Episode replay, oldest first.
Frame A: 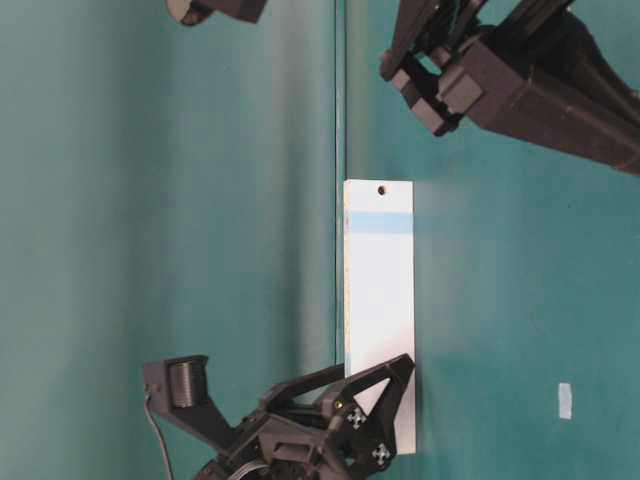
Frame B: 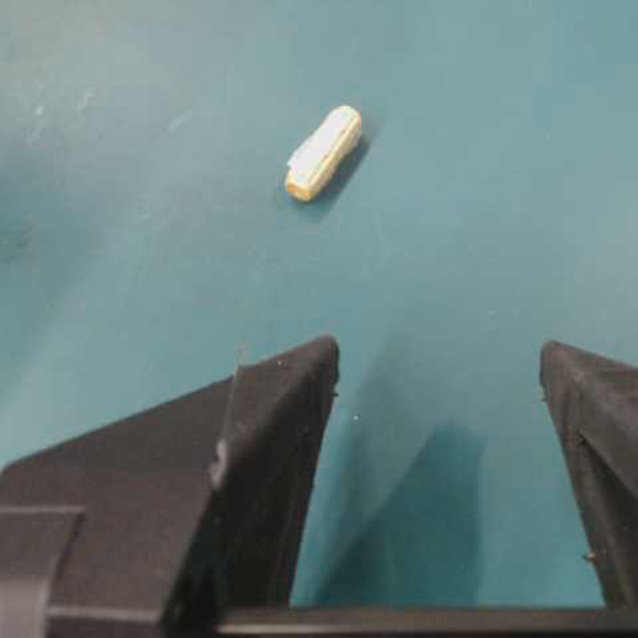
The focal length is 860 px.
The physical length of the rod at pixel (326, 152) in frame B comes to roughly 2.5cm.
